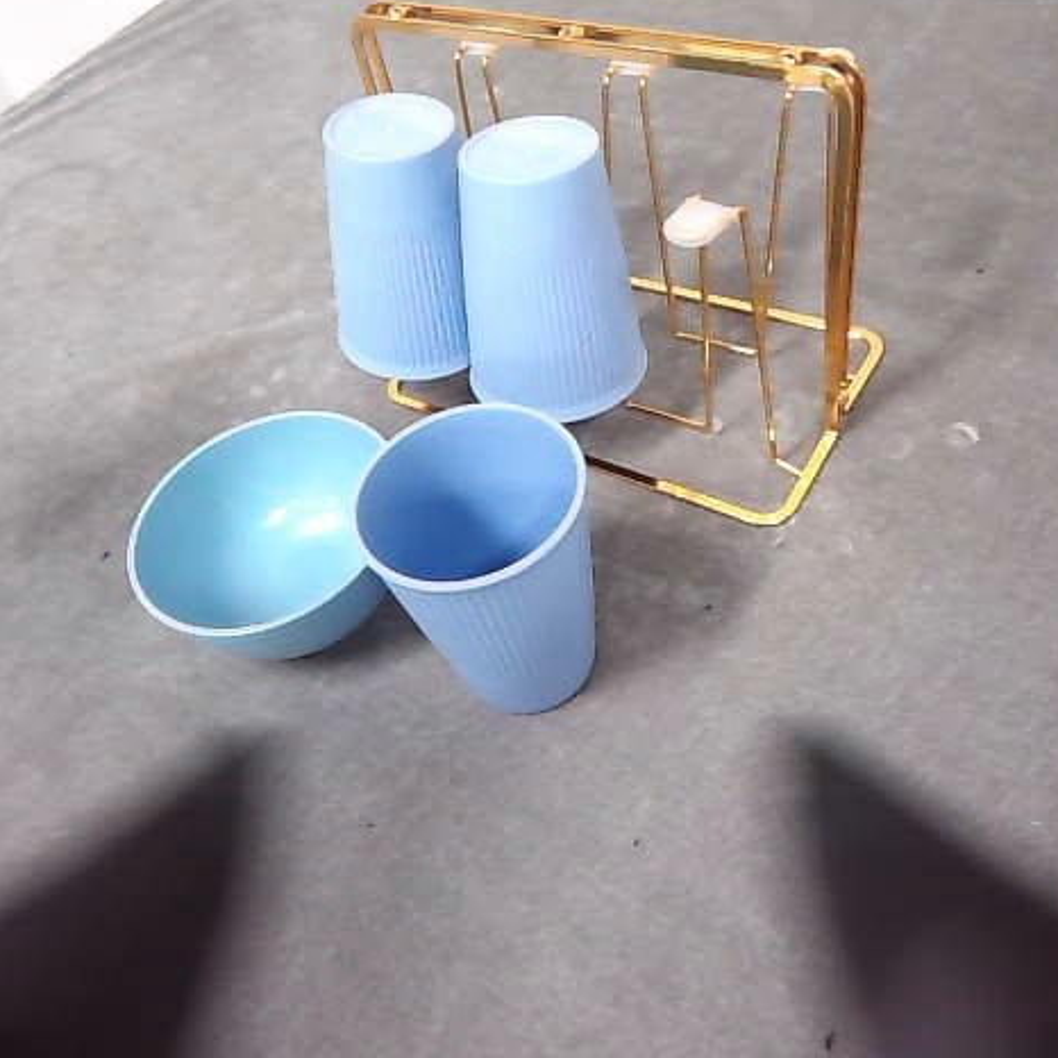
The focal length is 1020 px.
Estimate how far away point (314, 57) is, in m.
0.82
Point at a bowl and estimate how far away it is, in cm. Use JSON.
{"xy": [244, 557], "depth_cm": 47.3}
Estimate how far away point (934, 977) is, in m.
0.07
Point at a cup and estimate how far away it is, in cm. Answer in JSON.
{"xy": [471, 502], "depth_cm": 39.6}
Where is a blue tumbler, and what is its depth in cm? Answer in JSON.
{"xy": [557, 348], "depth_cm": 42.6}
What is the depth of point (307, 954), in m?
0.37
